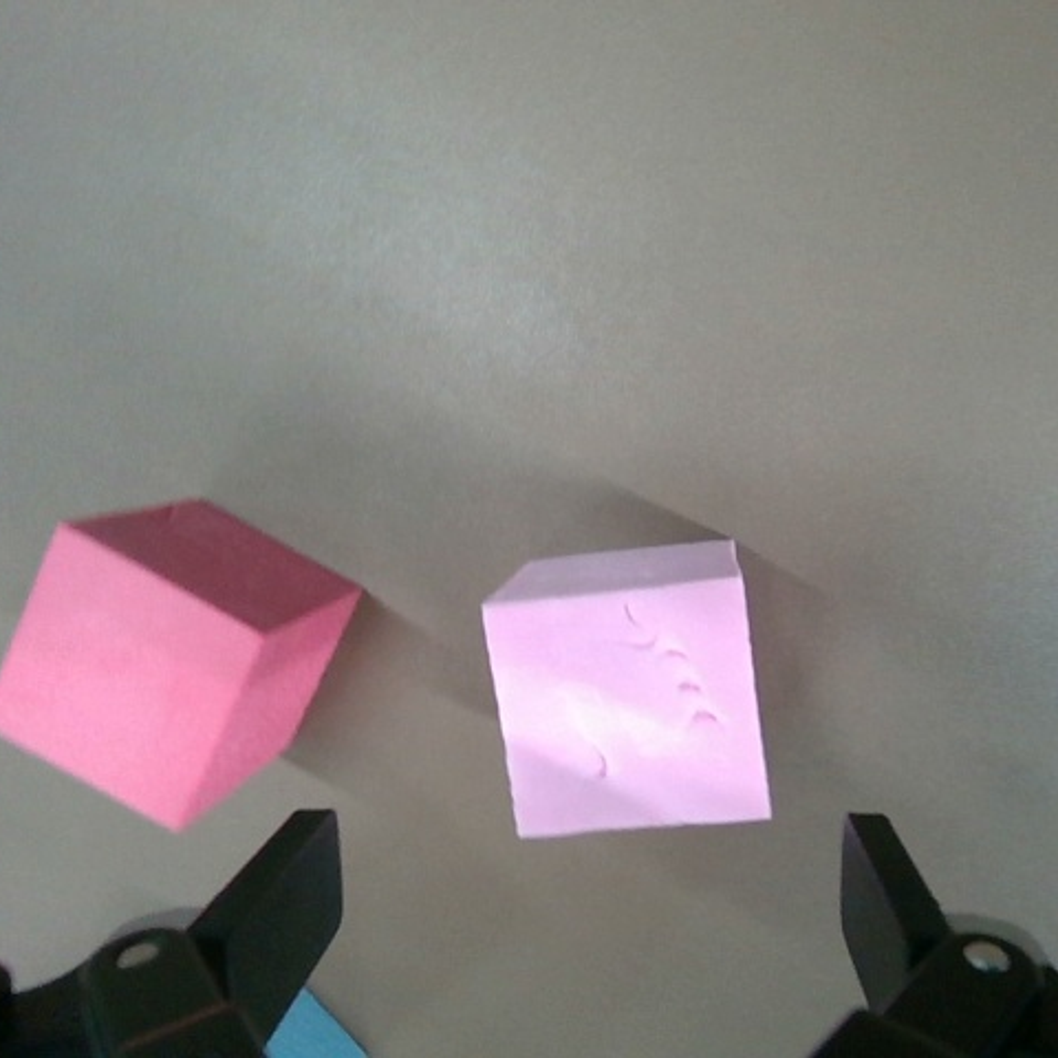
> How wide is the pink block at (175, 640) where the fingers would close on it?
0.081 m
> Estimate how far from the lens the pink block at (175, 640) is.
0.212 m
